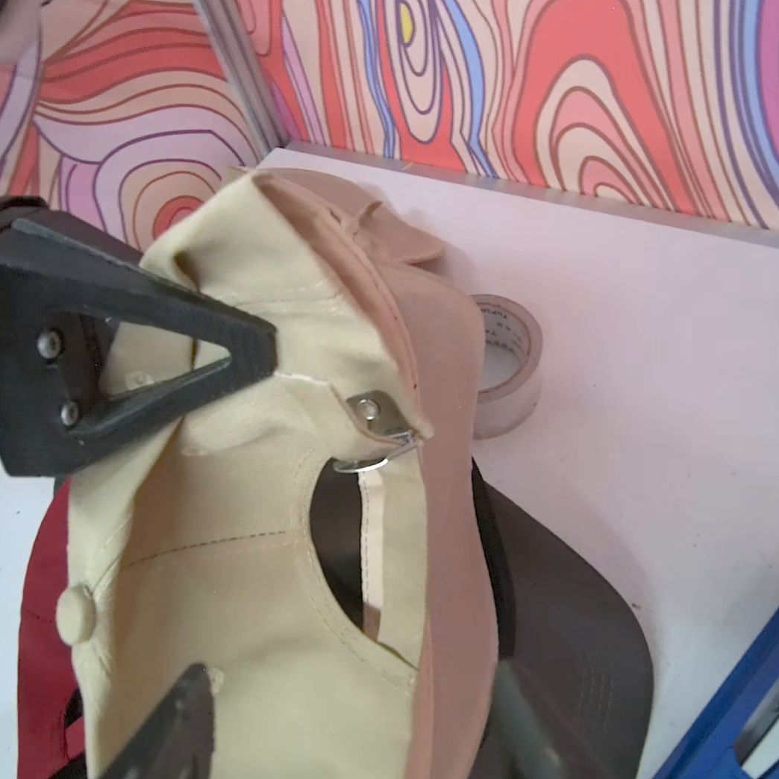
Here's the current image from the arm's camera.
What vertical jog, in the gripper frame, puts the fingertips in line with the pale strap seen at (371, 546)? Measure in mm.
In the tool frame, the vertical correction needed to align with the pale strap seen at (371, 546) is 38 mm down.
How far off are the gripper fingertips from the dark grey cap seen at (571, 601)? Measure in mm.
Estimated at 226 mm.
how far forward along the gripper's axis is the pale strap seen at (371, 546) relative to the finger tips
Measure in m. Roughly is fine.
The pale strap seen at (371, 546) is 0.08 m ahead.
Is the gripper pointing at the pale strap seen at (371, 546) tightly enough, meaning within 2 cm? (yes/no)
no
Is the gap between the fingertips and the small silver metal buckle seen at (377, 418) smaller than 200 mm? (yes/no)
yes
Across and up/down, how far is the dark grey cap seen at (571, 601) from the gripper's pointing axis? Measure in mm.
To line the gripper up with the dark grey cap seen at (571, 601) in its own frame, it should move 118 mm right and 129 mm down.
